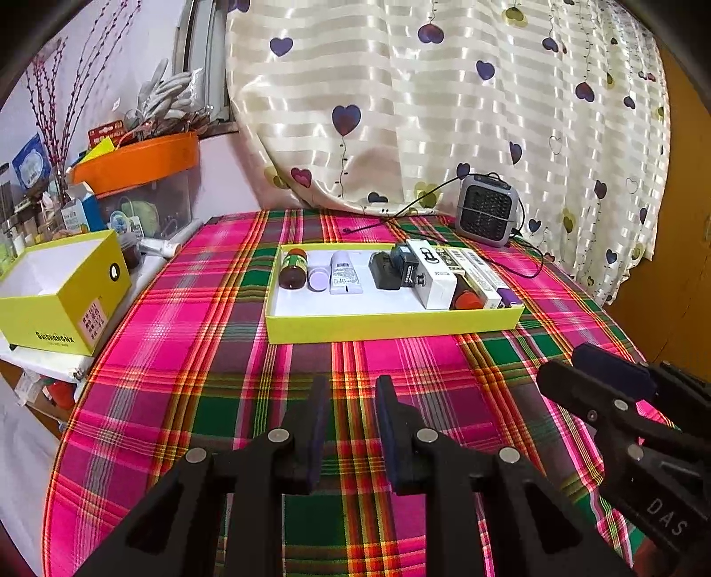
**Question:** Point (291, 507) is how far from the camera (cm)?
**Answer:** Estimated at 13.7 centimetres.

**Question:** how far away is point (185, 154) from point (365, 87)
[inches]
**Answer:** I'd say 14.1 inches.

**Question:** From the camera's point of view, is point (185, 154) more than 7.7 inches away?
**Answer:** Yes.

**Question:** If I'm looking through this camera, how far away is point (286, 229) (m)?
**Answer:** Its depth is about 0.484 metres.

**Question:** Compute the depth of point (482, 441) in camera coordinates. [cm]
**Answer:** It's 17.7 centimetres away.

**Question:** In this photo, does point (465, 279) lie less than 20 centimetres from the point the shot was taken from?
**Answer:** No.

